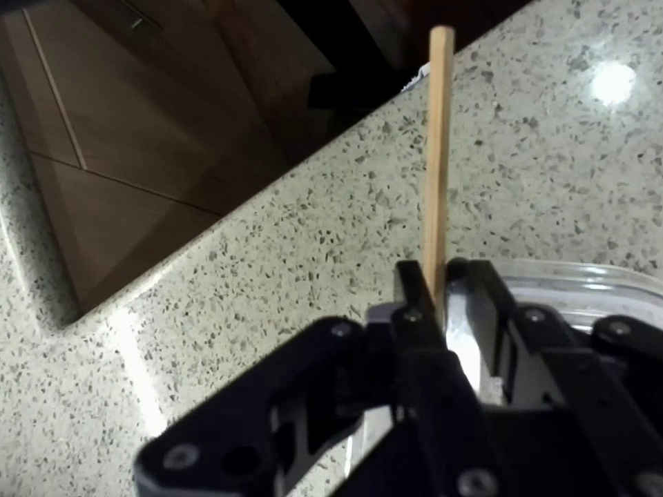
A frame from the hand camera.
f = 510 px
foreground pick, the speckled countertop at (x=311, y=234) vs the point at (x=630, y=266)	The point at (x=630, y=266)
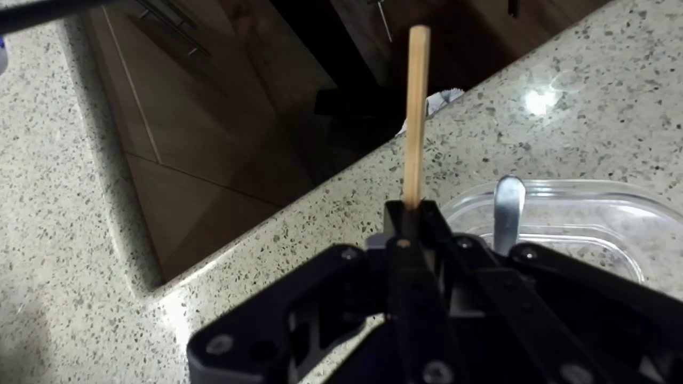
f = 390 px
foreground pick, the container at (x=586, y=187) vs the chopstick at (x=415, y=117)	The chopstick
